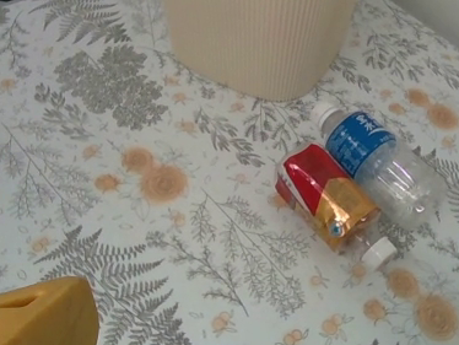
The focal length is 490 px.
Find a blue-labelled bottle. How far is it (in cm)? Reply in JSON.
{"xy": [401, 183], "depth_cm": 45.6}
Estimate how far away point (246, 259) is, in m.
0.450
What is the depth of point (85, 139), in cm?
51.7
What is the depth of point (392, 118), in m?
0.589
